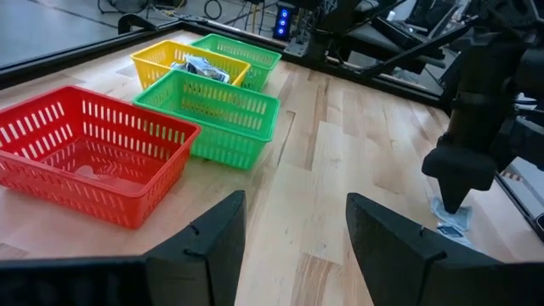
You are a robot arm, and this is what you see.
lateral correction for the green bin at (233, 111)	Left.
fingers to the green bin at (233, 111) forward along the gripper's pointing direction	11.5 inches.
